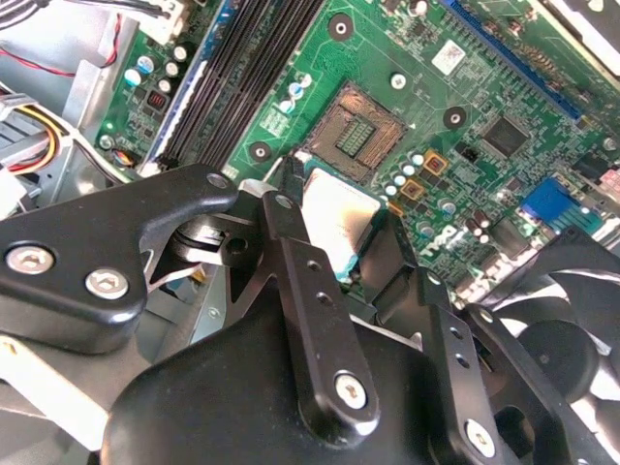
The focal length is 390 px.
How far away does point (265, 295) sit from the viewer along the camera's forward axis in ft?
0.296

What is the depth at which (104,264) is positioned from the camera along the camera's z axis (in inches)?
2.67

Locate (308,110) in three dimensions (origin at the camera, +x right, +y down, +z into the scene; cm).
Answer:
(0.0, -6.2, 20.2)

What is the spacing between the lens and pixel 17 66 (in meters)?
0.205

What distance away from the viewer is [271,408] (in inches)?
2.47

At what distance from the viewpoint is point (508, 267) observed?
239 mm

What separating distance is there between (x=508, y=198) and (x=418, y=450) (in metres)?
0.192

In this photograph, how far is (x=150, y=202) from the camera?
0.287 ft

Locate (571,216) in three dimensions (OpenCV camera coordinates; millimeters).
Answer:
(136, -7, 197)

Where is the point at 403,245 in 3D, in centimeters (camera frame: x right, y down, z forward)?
(3.4, 0.6, 13.9)

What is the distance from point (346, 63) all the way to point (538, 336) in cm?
15.3

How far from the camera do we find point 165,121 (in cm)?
17.4

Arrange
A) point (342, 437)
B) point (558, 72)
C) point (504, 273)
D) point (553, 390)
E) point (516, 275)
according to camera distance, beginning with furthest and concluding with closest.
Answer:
point (504, 273), point (516, 275), point (558, 72), point (553, 390), point (342, 437)

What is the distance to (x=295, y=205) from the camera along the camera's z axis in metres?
0.116

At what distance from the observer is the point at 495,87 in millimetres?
194

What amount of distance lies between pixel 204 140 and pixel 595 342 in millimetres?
199

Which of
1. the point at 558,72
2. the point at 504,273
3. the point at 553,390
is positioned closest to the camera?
the point at 553,390

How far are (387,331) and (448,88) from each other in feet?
0.481

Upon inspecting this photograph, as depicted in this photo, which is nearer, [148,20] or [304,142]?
[148,20]

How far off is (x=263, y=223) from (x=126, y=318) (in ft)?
0.161

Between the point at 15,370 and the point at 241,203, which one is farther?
the point at 241,203

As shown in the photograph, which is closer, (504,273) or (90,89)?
(90,89)

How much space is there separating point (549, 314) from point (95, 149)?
0.246 metres
